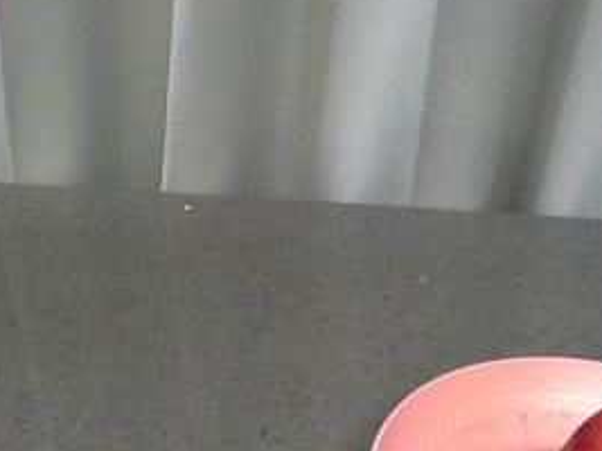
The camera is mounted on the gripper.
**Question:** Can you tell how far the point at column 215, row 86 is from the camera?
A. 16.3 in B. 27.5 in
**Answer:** B.

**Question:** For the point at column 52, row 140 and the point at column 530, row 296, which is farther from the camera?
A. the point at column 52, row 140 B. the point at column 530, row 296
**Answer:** A.

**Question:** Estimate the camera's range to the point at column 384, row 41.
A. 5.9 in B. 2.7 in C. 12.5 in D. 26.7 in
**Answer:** D.

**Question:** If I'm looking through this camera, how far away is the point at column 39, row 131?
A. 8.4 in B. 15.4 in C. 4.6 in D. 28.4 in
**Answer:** D.

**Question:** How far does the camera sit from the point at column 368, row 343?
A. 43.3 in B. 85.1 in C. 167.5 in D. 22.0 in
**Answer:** D.

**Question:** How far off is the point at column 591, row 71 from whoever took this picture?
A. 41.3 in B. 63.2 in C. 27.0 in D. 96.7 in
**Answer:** C.

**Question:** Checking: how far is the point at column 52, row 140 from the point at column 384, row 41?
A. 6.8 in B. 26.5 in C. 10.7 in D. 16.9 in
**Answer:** C.

